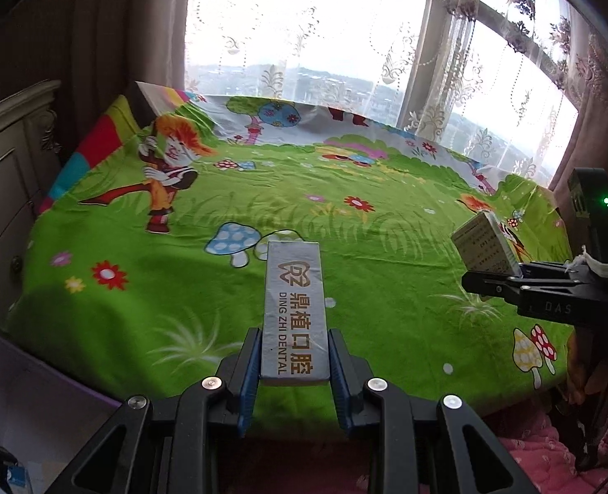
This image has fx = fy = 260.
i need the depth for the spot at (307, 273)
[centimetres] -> 13.5cm.
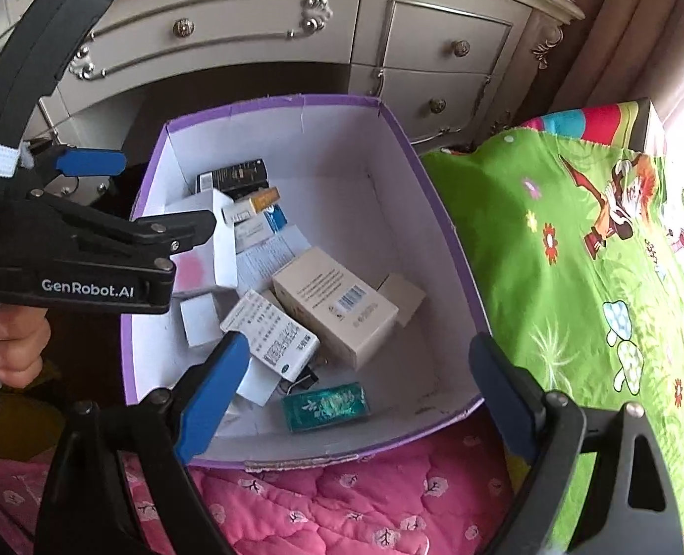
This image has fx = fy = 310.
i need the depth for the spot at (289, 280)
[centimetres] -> 25.0cm.
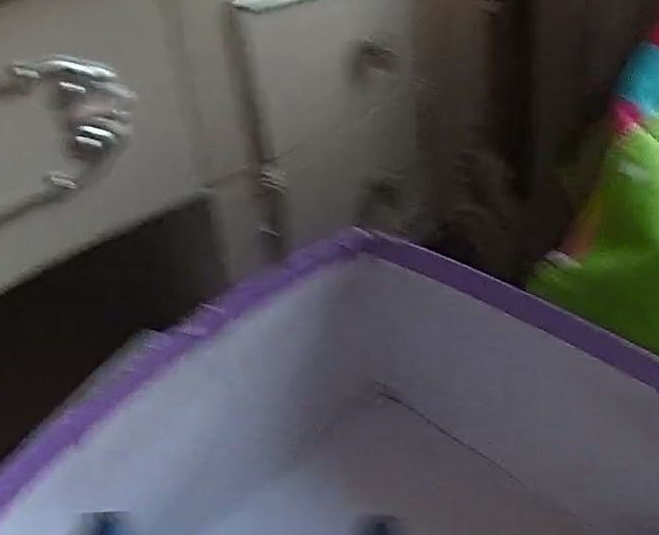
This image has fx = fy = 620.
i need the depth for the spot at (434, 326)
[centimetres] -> 29.8cm.
